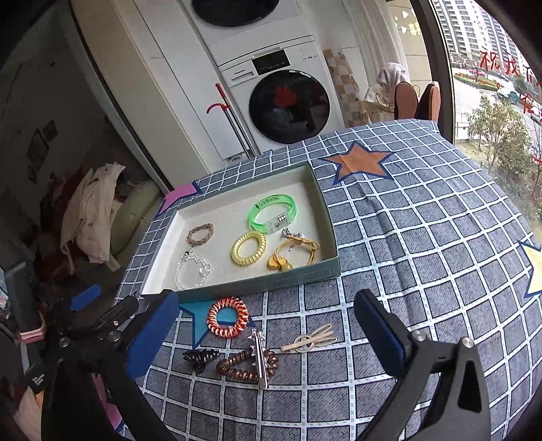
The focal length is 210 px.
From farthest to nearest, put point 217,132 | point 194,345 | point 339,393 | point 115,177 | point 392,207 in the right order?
point 217,132
point 115,177
point 392,207
point 194,345
point 339,393

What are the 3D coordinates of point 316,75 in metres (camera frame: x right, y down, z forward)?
(0.299, -0.910, 0.940)

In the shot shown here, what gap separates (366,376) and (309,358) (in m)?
0.06

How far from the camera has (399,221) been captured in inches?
8.83

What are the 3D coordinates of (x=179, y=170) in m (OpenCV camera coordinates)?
(-0.492, -0.352, 1.093)

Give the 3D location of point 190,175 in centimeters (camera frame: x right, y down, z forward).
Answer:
(-43.4, -32.2, 112.2)

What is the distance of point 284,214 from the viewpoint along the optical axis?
0.29 metres

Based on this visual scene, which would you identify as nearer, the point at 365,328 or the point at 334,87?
the point at 365,328

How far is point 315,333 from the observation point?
7.23 inches

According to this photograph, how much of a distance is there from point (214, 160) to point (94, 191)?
81.0cm

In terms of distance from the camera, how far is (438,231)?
0.622 ft

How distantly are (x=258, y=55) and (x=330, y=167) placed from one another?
1015 mm

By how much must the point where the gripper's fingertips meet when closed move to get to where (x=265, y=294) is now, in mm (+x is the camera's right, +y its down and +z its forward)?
(-1, 37, 109)

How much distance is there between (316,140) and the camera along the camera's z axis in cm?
45.9

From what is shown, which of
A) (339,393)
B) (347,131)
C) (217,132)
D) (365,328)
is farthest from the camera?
(217,132)

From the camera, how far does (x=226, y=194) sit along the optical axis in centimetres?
38.9

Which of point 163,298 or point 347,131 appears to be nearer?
point 163,298

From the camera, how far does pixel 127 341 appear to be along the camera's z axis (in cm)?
6.0

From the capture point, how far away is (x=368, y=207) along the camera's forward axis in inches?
10.38

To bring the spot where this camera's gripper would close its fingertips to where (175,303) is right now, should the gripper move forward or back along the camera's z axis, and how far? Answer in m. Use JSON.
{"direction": "back", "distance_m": 0.030}

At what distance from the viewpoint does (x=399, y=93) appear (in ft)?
1.79

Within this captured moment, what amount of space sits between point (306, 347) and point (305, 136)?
4.207 feet

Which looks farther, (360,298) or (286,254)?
(286,254)

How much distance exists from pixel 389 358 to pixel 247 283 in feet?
0.57

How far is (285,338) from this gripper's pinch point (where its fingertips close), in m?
0.10

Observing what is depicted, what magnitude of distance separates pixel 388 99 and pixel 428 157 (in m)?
0.66

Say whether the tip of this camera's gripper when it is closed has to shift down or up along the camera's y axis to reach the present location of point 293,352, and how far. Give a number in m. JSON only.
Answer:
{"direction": "down", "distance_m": 0.081}
